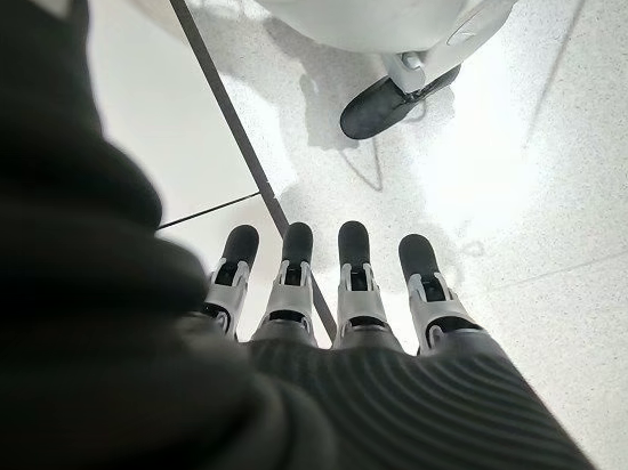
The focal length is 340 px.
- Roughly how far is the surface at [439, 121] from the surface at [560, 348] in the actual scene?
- About 40.4 cm.
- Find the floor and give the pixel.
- [556, 169]
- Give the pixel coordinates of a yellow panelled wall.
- Can't see any yellow panelled wall.
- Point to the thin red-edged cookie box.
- No thin red-edged cookie box in view.
